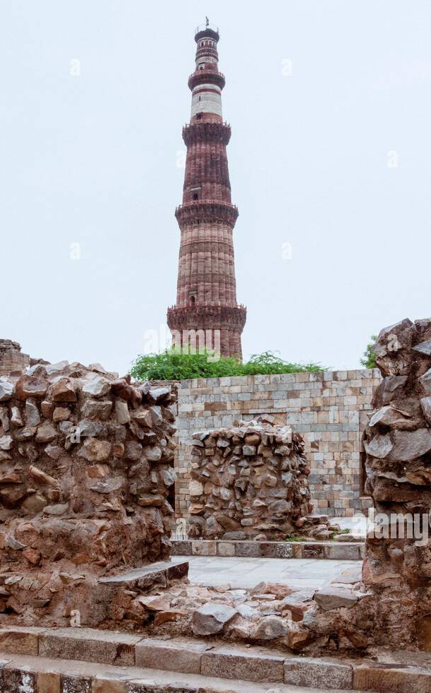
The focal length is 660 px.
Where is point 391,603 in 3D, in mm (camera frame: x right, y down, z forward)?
(960, 1401, 3616)

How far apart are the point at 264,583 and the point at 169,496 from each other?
3.41ft

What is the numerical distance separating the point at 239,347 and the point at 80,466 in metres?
33.0

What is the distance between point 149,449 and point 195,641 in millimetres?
1577

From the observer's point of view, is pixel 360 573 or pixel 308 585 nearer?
pixel 360 573

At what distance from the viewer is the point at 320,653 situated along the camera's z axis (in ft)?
11.9

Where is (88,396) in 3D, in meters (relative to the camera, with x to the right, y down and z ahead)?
(-0.90, 0.35, 4.64)

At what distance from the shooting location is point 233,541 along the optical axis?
31.6ft

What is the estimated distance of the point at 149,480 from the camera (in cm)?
507

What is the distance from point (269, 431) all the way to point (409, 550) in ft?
21.8

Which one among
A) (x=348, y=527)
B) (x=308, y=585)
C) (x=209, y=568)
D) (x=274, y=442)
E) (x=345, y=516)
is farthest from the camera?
(x=345, y=516)

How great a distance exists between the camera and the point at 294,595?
4.48 m

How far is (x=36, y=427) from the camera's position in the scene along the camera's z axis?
4.70 meters

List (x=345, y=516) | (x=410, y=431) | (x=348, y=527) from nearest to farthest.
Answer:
(x=410, y=431) → (x=348, y=527) → (x=345, y=516)

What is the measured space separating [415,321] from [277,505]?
649cm

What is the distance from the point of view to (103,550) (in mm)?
4394

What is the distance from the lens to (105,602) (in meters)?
4.21

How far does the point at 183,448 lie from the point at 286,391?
3.21 m

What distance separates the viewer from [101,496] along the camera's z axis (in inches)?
179

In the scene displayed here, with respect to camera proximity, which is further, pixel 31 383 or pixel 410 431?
pixel 31 383

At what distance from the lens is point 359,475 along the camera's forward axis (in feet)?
51.4

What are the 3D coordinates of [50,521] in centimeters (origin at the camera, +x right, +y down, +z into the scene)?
(-115, 122, 452)

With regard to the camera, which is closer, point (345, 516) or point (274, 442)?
point (274, 442)
